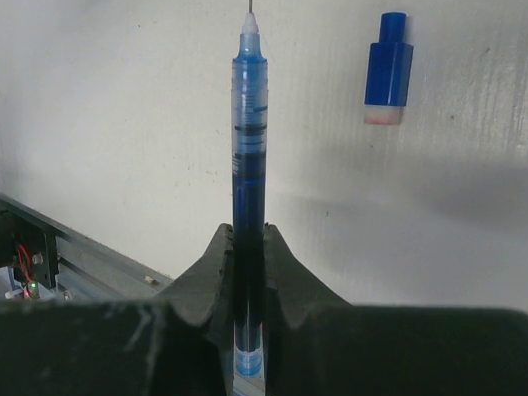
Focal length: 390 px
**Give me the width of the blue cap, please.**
0.016 m

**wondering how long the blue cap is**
0.033 m

